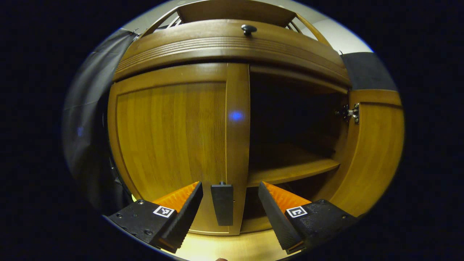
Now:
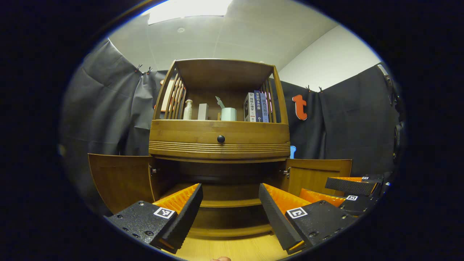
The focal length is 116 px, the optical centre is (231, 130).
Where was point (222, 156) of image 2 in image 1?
[253, 53]
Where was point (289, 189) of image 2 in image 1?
[359, 143]
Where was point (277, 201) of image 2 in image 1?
on the gripper
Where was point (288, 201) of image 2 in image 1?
on the gripper
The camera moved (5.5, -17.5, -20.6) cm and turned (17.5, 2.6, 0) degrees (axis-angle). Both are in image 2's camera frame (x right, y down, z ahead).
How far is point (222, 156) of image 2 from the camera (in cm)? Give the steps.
Same point in image 1: (253, 53)
Lens distortion: too large to triangulate
Depth ≈ 37.4 cm
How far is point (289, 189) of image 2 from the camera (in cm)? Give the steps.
Same point in image 1: (359, 143)
Lens distortion: too large to triangulate
Depth ≈ 32.4 cm
